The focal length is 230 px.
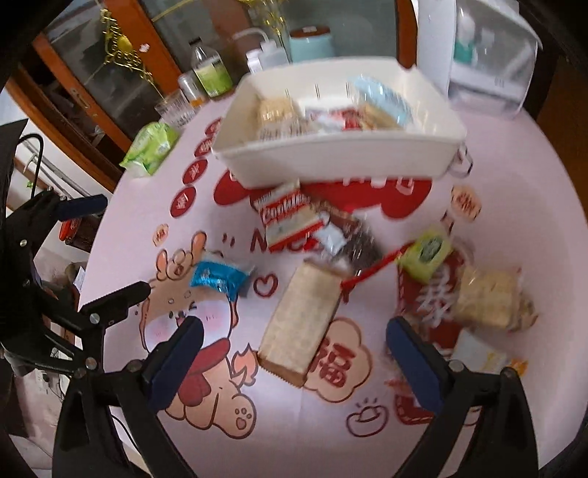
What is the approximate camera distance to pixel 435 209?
0.246 meters

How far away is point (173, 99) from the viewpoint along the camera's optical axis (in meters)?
0.445

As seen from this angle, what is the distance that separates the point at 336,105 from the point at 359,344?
15.88 inches

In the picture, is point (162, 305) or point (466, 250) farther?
point (162, 305)

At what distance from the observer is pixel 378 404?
0.183 m

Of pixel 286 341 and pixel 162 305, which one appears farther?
pixel 162 305

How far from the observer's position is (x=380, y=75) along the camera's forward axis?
0.302 metres

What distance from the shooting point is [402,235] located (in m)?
0.244

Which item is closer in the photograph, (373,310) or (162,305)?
(373,310)

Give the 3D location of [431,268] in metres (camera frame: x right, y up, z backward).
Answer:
(0.145, -0.016, -0.207)

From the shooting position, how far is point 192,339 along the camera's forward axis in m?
0.093

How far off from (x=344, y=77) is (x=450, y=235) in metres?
0.337

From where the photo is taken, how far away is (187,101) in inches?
17.99

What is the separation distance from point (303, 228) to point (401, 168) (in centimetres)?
14.9

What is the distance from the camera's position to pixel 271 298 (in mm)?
252

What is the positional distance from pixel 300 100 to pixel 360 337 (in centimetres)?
43.1

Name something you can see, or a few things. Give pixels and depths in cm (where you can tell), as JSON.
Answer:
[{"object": "red-and-white pack", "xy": [290, 217], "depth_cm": 26.1}, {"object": "beige wafer pack", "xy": [300, 324], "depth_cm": 22.0}, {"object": "table", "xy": [495, 154]}, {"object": "blue packet", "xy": [220, 277], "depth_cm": 25.1}, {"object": "green pack", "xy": [150, 148], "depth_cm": 40.0}]

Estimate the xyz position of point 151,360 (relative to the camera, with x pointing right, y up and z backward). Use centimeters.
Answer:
(-5.6, -4.2, -6.7)
